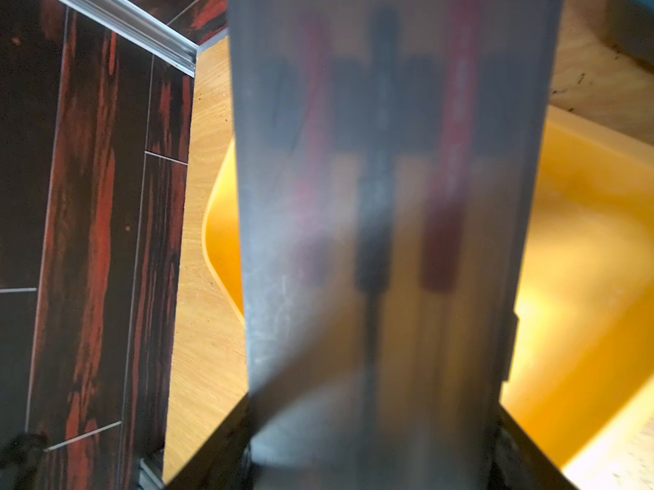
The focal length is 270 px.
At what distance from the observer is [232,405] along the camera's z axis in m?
0.401

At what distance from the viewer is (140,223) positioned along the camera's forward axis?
1.737 feet

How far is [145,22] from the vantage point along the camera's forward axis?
49.3 cm

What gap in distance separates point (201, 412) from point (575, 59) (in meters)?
0.586

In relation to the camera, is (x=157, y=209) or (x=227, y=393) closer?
(x=227, y=393)

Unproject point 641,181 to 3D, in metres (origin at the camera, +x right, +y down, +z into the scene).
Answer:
(0.164, -0.031, 0.126)

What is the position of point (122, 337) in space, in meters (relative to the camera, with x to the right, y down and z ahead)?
(-0.360, 0.154, 0.530)

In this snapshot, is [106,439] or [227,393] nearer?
[227,393]

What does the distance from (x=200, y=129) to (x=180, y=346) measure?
13.97 inches

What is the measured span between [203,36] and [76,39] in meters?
0.179

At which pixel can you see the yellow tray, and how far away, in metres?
(595,276), 0.161 metres

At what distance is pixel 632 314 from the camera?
14.6cm

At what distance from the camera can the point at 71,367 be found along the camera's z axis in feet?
1.587

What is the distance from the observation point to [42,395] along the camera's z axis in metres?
0.462

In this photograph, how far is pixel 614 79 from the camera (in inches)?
6.31

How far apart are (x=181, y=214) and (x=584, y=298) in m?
0.620

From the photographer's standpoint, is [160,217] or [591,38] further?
[160,217]

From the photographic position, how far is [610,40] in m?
0.162
